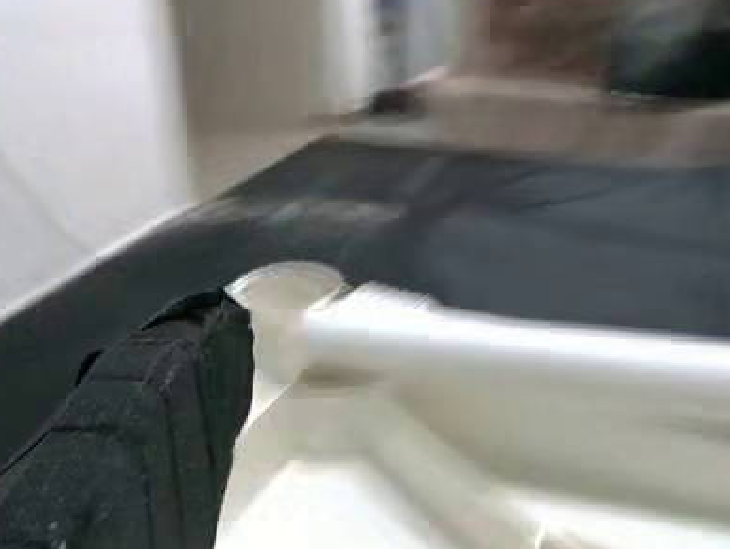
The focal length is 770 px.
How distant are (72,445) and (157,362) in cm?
1.5

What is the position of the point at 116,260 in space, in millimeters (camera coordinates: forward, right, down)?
(533, -167, -10)

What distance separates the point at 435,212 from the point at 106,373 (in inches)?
21.28

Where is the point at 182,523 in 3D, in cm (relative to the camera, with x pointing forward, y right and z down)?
(8.2, -1.9, 2.6)

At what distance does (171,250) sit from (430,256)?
180mm

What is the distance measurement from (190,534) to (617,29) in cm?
96.2

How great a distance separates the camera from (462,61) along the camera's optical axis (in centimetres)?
100.6

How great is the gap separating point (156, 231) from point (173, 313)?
0.50 metres

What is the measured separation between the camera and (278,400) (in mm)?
326

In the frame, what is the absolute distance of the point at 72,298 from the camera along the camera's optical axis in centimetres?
48.2

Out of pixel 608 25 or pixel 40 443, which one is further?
pixel 608 25

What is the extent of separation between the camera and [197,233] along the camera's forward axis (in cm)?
57.4

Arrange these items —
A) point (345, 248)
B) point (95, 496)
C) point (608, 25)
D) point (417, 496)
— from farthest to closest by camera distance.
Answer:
point (608, 25)
point (345, 248)
point (417, 496)
point (95, 496)

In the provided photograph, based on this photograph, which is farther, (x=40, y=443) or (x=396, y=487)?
(x=396, y=487)

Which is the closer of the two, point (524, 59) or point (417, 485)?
point (417, 485)

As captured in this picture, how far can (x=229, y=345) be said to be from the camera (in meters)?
0.10

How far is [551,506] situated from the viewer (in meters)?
0.28

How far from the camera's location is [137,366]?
0.08 meters

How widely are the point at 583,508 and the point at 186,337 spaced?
0.23 m

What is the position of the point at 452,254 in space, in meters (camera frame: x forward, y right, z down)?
(0.532, 0.062, -0.014)

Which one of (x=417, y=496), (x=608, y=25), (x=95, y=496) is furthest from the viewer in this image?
(x=608, y=25)

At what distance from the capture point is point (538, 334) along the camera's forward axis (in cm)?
31.3

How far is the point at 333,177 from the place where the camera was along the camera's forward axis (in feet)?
2.31
